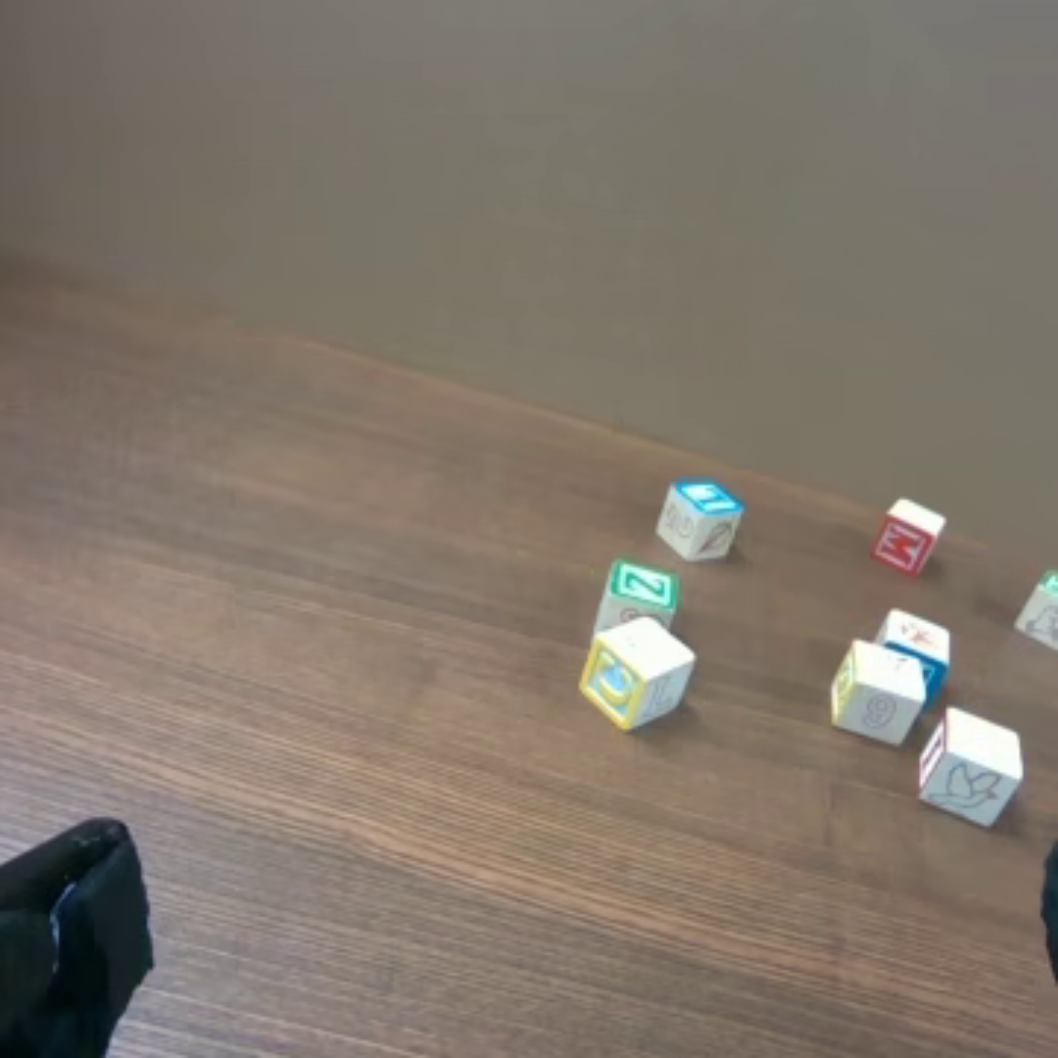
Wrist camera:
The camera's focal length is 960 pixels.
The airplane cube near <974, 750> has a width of 3.6 centimetres.
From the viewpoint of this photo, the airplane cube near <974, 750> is 37.5 centimetres away.
